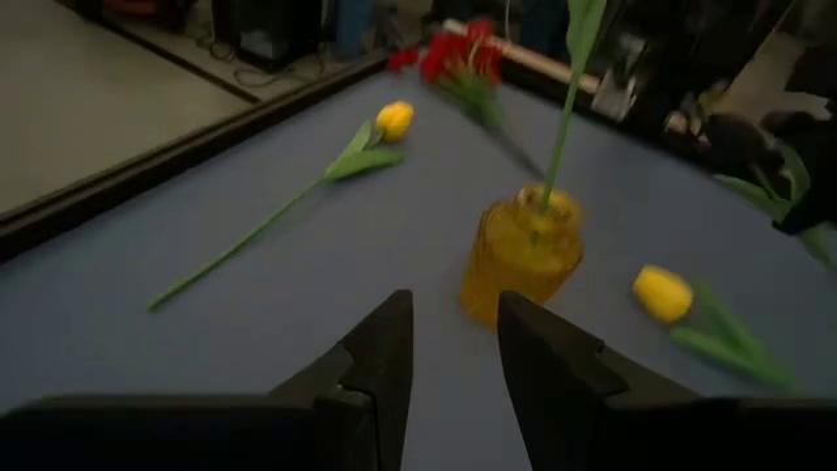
Compared with the jaws, the vase near column 527, row 249 is off to the right.
Measured at the fingertips, my distance to the yellow tulip near column 394, row 119 is 38.8 cm.
The long leaf near column 358, row 162 is located 33.2 cm from the end effector's fingertips.
